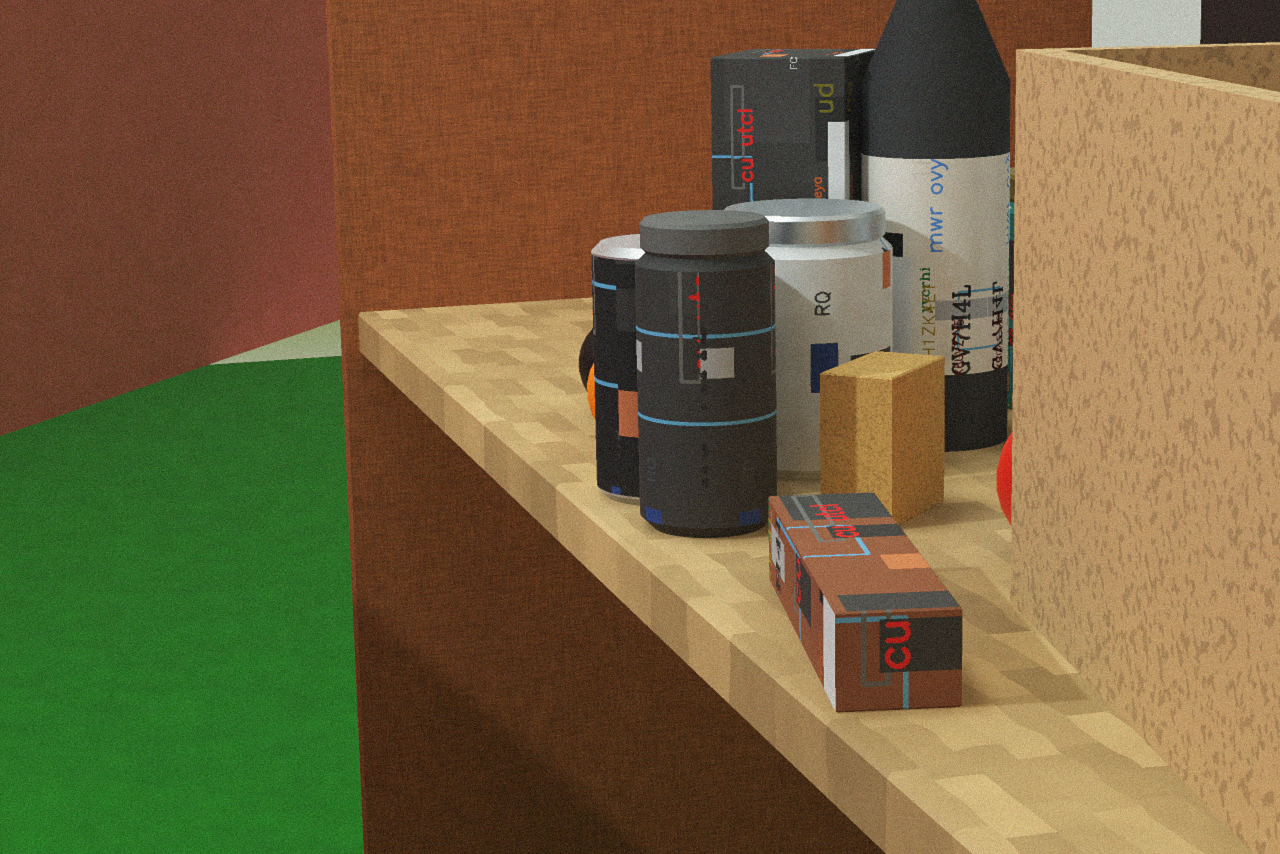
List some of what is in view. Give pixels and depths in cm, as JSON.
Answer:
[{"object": "box", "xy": [885, 430], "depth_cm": 112.2}]

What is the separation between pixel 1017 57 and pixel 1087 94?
9.4cm

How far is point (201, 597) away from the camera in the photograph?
3.698m

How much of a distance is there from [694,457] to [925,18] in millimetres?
290

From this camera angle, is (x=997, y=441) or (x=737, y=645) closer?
(x=737, y=645)

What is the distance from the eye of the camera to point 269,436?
15.854 ft

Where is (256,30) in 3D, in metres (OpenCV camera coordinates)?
(-0.876, -0.906, 5.744)

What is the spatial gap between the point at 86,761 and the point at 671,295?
2057mm

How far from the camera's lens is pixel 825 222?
47.39 inches

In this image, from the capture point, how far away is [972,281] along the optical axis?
1273 millimetres

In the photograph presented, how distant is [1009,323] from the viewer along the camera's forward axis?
1.374 metres

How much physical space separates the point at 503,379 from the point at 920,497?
41.9 cm

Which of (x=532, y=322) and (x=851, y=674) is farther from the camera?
(x=532, y=322)

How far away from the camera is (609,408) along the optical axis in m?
1.182

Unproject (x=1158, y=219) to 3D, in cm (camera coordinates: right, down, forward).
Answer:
(16.5, -6.6, 80.2)

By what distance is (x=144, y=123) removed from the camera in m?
5.319

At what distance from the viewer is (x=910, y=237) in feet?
4.165

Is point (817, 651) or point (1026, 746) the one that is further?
point (817, 651)
